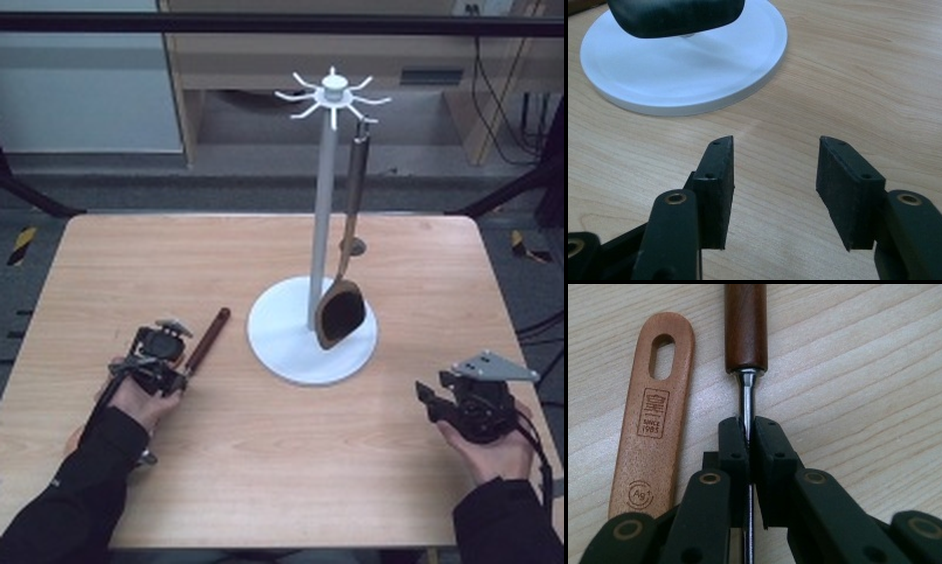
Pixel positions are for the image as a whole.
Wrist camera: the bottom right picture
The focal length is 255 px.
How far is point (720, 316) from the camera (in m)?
0.117
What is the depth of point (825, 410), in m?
0.114
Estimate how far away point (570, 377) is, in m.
0.116
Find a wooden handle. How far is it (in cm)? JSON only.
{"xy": [653, 416], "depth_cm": 10.5}
